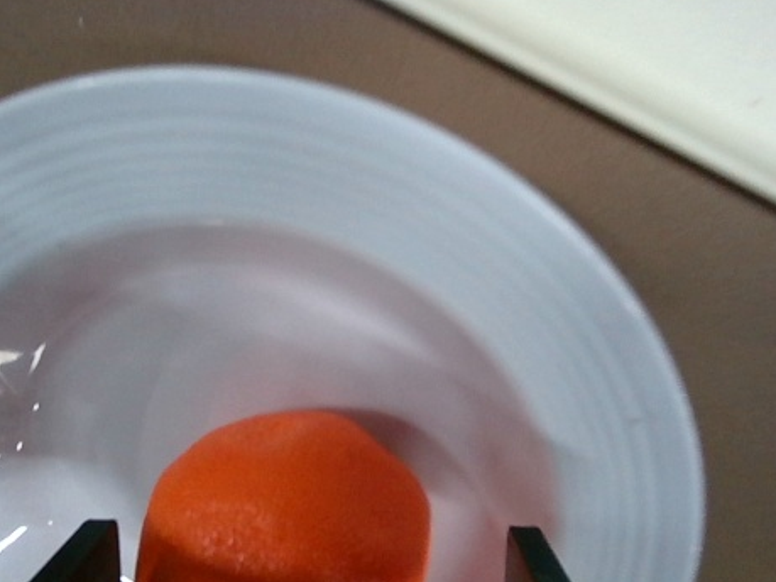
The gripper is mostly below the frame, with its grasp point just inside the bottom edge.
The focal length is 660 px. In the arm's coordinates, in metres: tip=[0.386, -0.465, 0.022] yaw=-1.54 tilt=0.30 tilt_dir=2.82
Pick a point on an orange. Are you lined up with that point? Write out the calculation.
Orange: pixel (284, 554)
Going straight down, the gripper lands at: (314, 561)
Offset right in the picture: about 0.000 m
Offset up in the picture: about 0.025 m
Picture right, in the arm's axes = (cos(yaw), sin(yaw)) = (cos(-1.54), sin(-1.54)) = (0.031, -1.000)
Picture up, in the arm's axes = (-sin(yaw), cos(yaw)) = (1.000, 0.031)
Move = offset right * picture right + offset up * picture up = 0.000 * (0.031, -1.000) + 0.025 * (1.000, 0.031) = (0.025, 0.001) m
Target = tip + move = (0.386, -0.465) + (0.025, 0.001) = (0.411, -0.464) m
Distance to move = sqrt(0.025^2 + 0.001^2) = 0.025 m
Lined up (within 0.02 m)? 0.025 >= 0.02, so no
